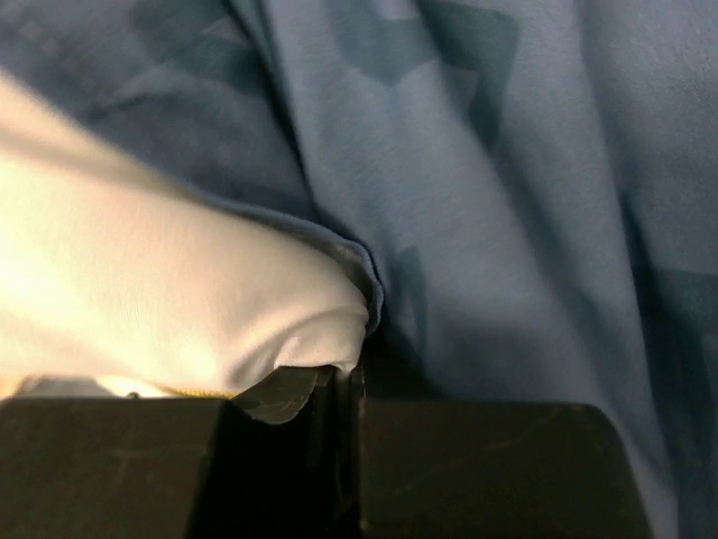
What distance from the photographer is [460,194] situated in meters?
0.11

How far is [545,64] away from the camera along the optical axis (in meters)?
0.11

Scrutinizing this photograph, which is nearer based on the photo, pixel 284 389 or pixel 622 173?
pixel 284 389

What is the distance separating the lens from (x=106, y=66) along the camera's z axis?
11.6 centimetres

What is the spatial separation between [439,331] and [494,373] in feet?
0.06

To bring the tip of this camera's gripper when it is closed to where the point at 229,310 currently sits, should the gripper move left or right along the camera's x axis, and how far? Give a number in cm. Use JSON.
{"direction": "left", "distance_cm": 2.9}

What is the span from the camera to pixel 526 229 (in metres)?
0.11

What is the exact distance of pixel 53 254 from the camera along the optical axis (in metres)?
0.12

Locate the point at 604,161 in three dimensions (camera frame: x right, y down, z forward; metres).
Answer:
(0.061, -0.027, 0.113)

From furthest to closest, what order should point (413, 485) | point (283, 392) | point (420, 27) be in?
point (420, 27)
point (283, 392)
point (413, 485)

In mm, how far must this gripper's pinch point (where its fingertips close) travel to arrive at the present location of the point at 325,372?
56

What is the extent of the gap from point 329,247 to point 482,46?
6.7 centimetres

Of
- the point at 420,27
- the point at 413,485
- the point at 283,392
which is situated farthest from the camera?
the point at 420,27

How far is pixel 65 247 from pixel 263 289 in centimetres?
5.8

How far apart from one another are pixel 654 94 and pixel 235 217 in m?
0.11

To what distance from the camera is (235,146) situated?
0.383 ft

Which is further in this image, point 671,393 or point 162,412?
point 671,393

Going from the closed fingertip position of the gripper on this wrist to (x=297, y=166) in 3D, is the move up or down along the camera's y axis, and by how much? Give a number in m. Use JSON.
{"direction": "up", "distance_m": 0.046}

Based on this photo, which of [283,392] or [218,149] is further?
[218,149]

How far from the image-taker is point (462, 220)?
10.8 centimetres

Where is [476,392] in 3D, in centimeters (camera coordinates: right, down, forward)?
(2.7, 3.2, 11.1)

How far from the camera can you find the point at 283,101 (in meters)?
0.12

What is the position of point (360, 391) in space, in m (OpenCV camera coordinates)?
(-0.002, 0.023, 0.082)

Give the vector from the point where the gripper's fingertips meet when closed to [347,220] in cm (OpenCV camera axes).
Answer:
(0.0, -3.1, -3.5)

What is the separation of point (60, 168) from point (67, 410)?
110 mm

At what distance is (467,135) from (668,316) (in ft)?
0.24

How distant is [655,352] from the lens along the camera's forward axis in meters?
0.12
